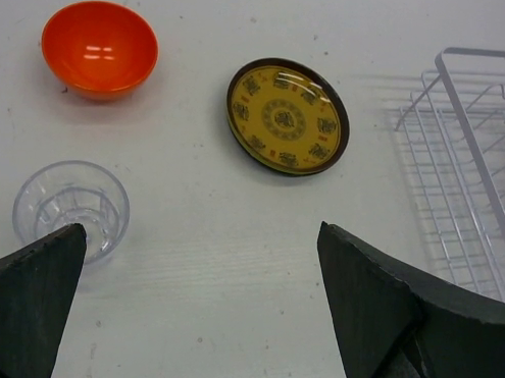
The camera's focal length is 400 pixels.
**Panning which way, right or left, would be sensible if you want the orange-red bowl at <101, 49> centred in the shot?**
Left.

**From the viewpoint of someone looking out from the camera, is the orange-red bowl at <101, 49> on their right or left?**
Left.

